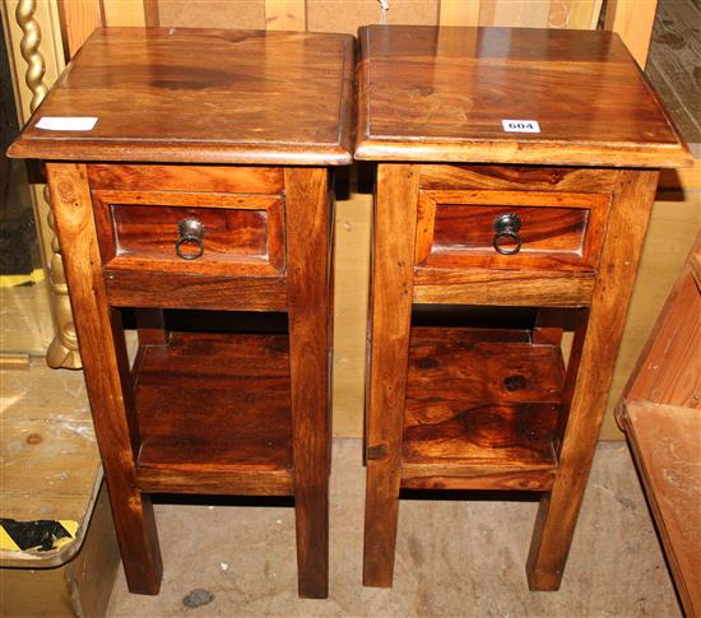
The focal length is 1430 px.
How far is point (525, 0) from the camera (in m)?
1.888
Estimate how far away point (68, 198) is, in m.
1.562
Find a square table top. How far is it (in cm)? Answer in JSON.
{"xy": [200, 100], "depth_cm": 159.9}
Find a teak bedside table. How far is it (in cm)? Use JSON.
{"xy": [202, 242], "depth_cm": 160.0}
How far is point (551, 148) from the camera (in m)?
1.512
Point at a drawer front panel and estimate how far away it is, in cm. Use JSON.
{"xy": [177, 245], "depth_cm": 159.4}
